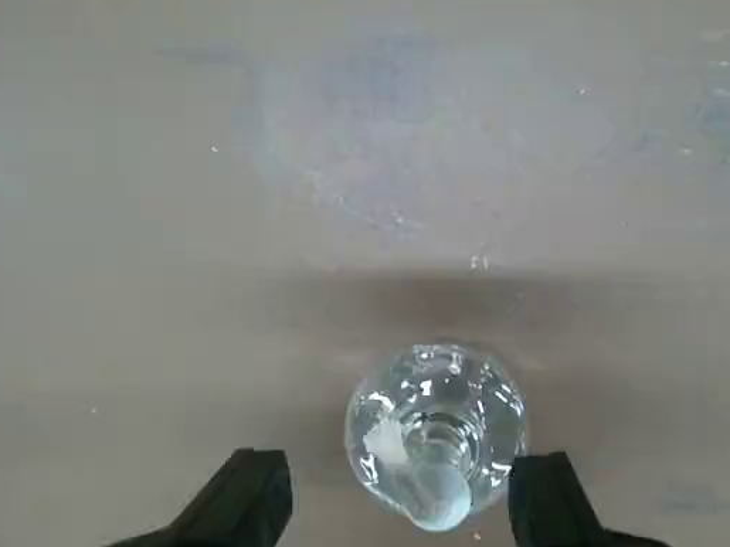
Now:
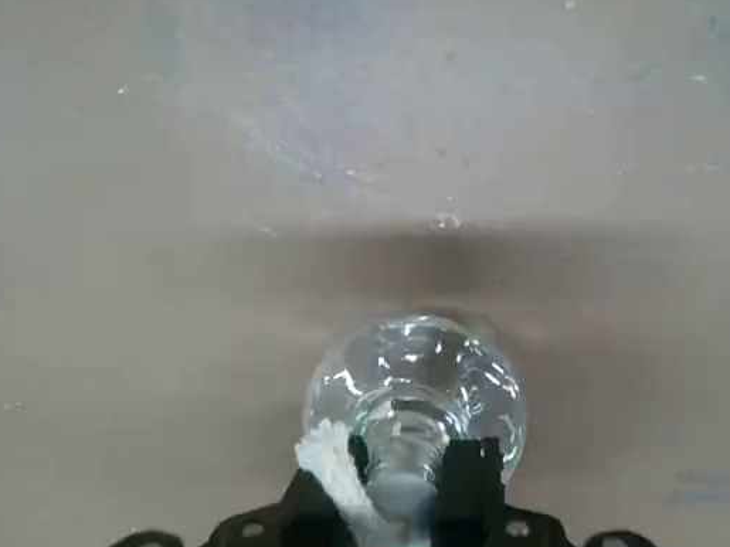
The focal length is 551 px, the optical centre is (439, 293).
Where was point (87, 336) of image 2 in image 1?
[165, 352]
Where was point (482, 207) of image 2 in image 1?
[507, 252]
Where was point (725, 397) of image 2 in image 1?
[710, 418]
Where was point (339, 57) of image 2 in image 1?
[393, 126]
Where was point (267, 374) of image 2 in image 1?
[318, 389]
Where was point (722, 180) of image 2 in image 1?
[707, 235]
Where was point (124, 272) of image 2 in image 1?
[201, 299]
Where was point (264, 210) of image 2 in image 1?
[324, 249]
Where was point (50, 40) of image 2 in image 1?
[156, 107]
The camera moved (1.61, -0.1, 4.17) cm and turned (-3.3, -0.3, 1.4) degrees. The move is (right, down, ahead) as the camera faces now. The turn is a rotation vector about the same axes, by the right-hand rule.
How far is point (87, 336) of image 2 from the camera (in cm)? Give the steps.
In image 1: (165, 352)
Lens distortion: small
Corrected for the turn = (165, 352) rotated by (3.3, 0.3, -1.4) degrees = (171, 327)
Disparity in x = 171 - 87 = 84 px
Pixels from centre = 171 - 439 = -268 px
Depth = (focal length · move right - pixels from centre · move ahead) / disparity = (551 · 1.61 - (-268) · 4.17) / 84 = (887.11 - (-1117.56)) / 84 = 2004.67 / 84 = 23.9 cm
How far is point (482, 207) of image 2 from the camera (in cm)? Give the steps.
In image 1: (507, 252)
Lens distortion: small
Corrected for the turn = (507, 252) rotated by (3.3, 0.3, -1.4) degrees = (509, 218)
Disparity in x = 509 - 482 = 27 px
Pixels from centre = 509 - 439 = 70 px
Depth = (focal length · move right - pixels from centre · move ahead) / disparity = (551 · 1.61 - 70 · 4.17) / 27 = (887.11 - 291.9) / 27 = 595.21 / 27 = 22.0 cm
